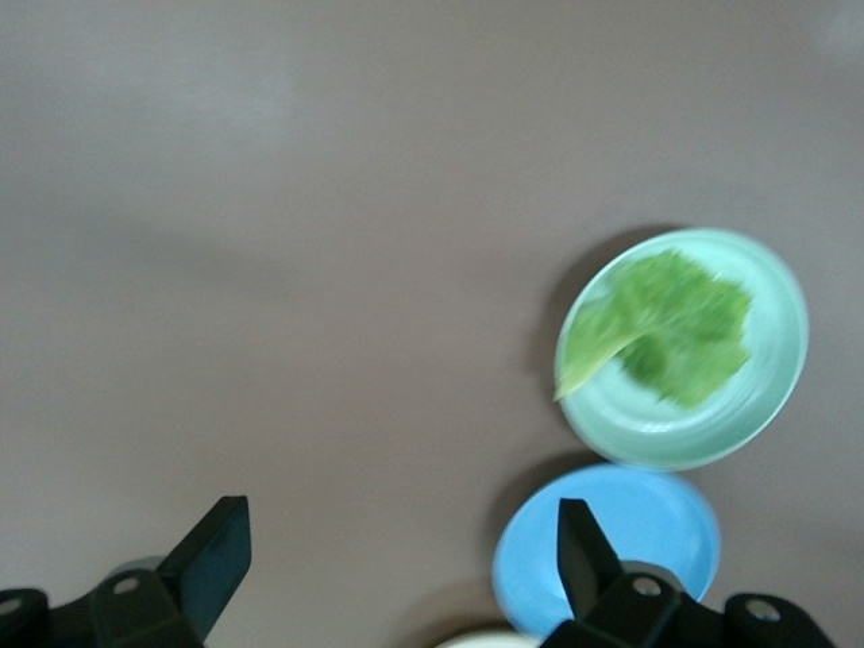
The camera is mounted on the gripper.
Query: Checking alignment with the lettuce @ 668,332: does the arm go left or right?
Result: right
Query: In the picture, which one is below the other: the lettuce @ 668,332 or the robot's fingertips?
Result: the robot's fingertips
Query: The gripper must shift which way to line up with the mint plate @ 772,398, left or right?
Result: right
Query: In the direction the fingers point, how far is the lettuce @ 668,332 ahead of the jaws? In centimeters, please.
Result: 24.8
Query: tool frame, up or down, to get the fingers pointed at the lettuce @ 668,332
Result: up
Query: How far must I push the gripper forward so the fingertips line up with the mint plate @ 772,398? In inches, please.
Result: 10.6
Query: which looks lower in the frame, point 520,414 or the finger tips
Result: the finger tips
